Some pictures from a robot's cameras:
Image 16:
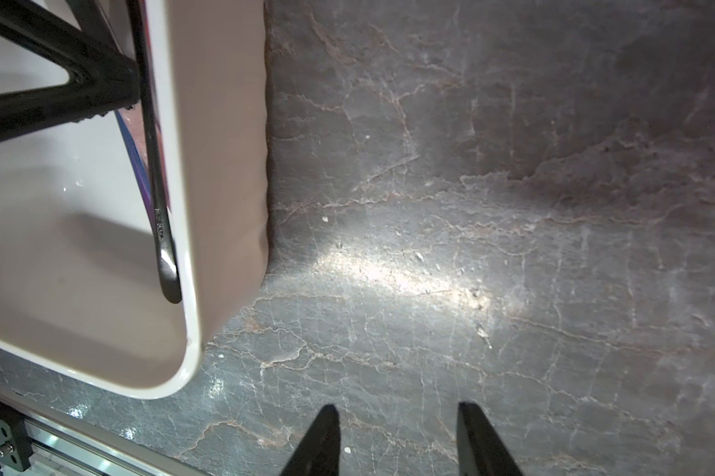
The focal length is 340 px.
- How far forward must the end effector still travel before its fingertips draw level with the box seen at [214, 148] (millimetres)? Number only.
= 57
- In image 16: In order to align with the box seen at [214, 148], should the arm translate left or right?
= left
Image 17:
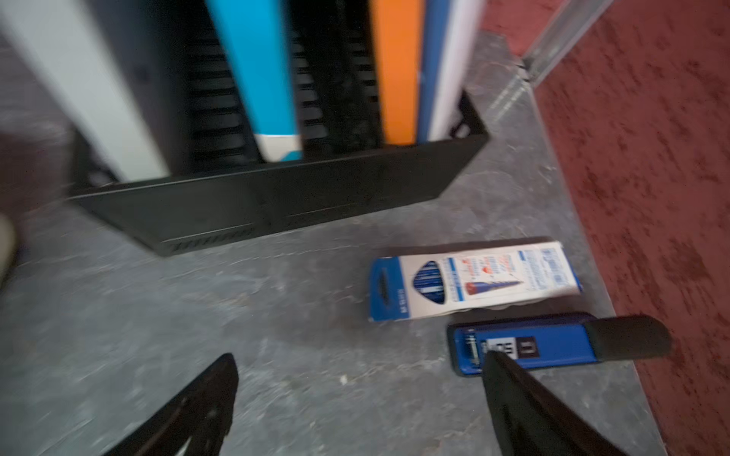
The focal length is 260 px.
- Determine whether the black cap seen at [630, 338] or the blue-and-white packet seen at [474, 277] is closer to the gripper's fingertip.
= blue-and-white packet
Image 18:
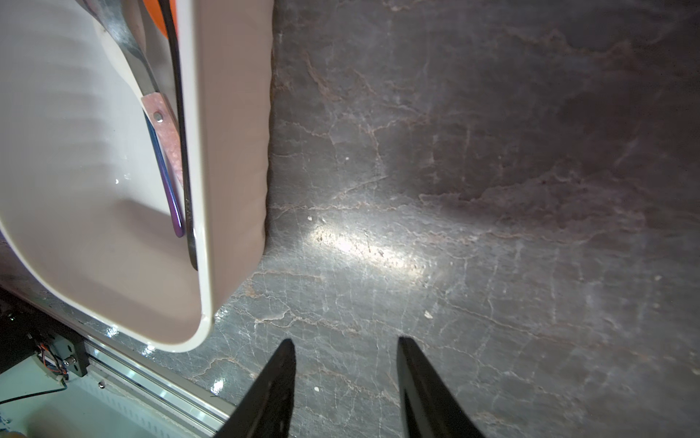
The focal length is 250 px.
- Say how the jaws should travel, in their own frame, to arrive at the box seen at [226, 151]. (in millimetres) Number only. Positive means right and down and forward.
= (-52, -64, 43)
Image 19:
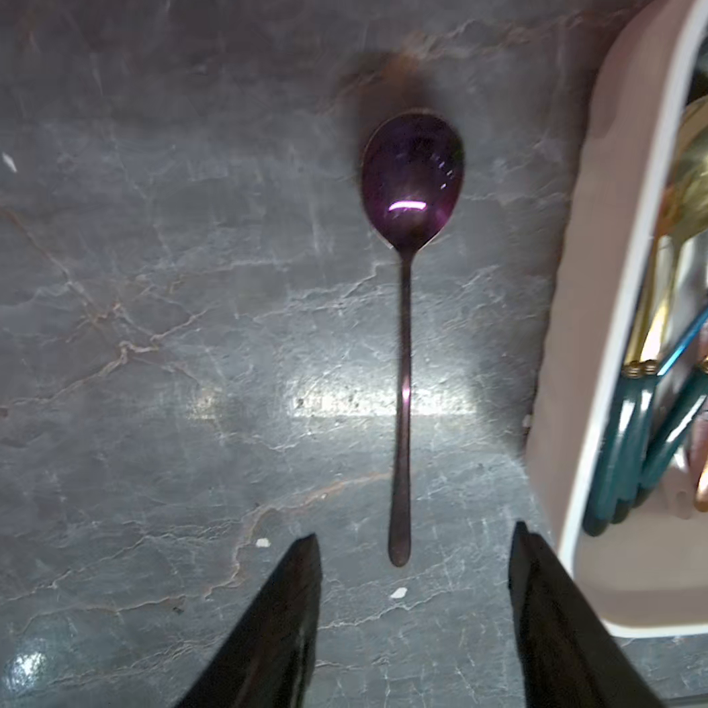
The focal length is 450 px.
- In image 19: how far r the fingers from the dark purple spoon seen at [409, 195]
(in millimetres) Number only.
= 109
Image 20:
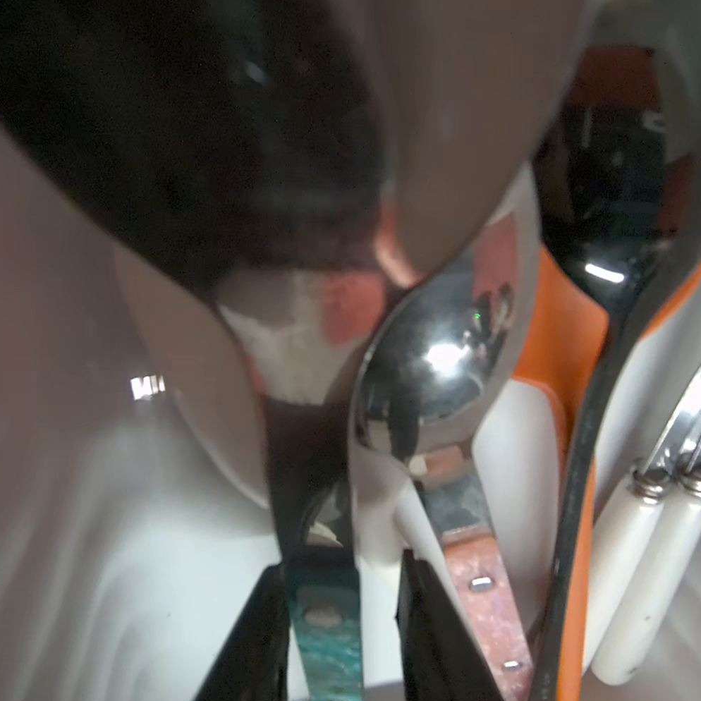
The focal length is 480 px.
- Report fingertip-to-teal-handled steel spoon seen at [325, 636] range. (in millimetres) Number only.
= 9
